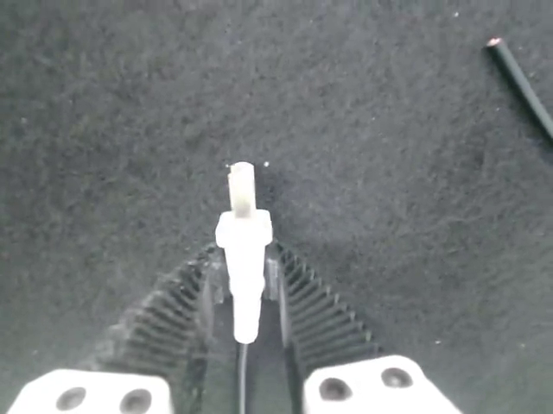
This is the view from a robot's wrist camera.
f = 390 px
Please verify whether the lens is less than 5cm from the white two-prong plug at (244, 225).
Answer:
No.
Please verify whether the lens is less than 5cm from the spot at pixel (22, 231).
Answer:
No.
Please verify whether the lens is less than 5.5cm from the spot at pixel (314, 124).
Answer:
No.
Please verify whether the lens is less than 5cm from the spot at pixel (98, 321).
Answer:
No.
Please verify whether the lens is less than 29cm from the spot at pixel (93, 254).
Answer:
Yes.
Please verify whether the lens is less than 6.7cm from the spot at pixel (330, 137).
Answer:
No.
